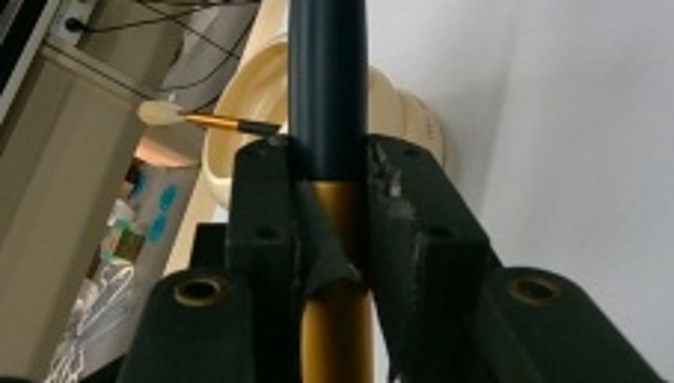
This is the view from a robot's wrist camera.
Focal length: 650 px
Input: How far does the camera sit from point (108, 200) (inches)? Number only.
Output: 66.1
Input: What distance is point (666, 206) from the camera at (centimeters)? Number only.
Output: 25.8
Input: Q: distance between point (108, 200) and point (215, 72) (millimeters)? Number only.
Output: 662
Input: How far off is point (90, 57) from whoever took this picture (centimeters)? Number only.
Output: 160.7
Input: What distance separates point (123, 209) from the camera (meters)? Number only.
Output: 2.349
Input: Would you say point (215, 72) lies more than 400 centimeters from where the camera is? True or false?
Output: False.
